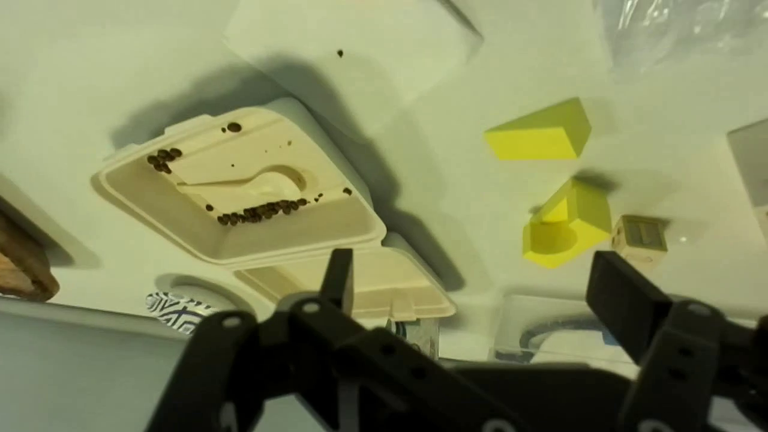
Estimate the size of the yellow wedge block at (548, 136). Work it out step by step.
True size ≈ 6.4 cm
Edges: (497, 156), (589, 122)
Size in pixels = √((589 − 497)² + (156 − 122)²) = 98 px
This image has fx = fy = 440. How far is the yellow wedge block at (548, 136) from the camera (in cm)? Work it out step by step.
Distance = focal length × true size / size in pixels = 440 × 6.4 / 98 = 28.7 cm
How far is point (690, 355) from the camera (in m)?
0.09
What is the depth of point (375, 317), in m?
0.52
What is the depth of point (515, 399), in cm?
8.4
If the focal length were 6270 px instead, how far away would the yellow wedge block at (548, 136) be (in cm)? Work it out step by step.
Distance = focal length × true size / size in pixels = 6270 × 6.4 / 98 = 409.5 cm
